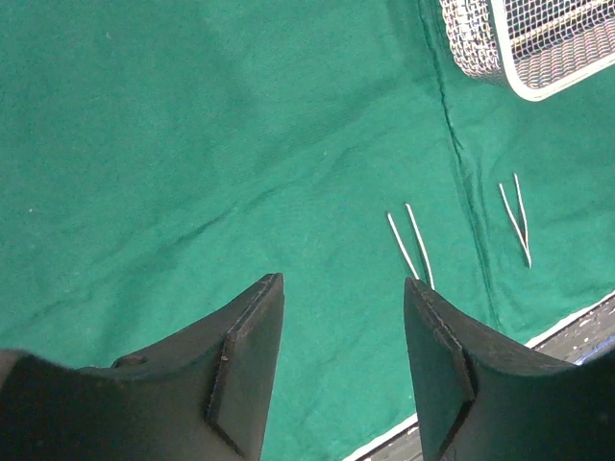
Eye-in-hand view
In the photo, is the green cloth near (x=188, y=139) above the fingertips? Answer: yes
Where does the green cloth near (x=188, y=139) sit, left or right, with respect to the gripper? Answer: left
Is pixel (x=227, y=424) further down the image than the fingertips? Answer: yes
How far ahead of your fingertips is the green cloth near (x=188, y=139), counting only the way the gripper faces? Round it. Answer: around 12 centimeters
